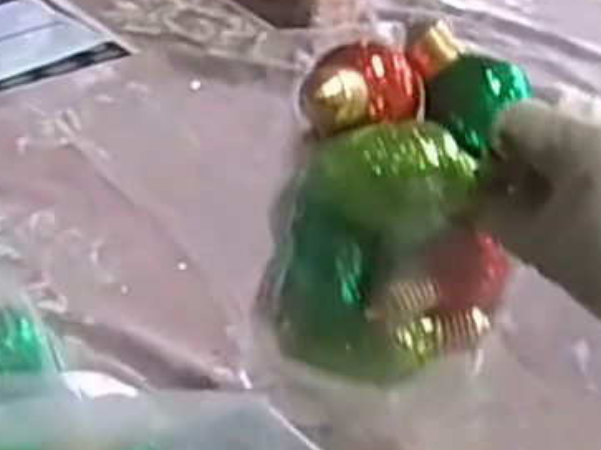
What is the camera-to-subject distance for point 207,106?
101.8 cm

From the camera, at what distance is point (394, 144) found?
467 millimetres

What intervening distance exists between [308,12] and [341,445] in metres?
0.603

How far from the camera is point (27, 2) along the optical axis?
1142 millimetres

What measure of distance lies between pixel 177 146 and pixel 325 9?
0.280 m

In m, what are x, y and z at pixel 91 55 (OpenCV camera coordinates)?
(-0.206, -0.167, 1.066)

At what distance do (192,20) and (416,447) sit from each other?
2.139 ft

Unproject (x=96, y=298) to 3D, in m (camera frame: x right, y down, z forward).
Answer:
(-0.144, 0.052, 0.766)

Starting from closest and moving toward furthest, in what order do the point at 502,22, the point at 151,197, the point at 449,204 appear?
the point at 449,204
the point at 151,197
the point at 502,22

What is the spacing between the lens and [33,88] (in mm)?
995

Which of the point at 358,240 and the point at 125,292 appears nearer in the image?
the point at 358,240

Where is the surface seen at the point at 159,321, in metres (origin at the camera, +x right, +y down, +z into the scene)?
(-0.097, 0.066, 0.744)

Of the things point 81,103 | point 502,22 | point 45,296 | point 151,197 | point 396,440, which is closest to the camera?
point 396,440

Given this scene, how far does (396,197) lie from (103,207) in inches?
17.62

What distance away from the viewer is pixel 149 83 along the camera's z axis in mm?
1046

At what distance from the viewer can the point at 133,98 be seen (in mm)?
1023

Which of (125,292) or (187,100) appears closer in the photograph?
(125,292)

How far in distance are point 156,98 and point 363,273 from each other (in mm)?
581

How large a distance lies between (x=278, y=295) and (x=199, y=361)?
19.9cm

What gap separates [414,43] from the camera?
516 millimetres

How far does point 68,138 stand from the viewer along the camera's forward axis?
93.5cm

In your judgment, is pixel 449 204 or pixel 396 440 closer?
pixel 449 204

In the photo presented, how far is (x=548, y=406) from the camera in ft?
2.363
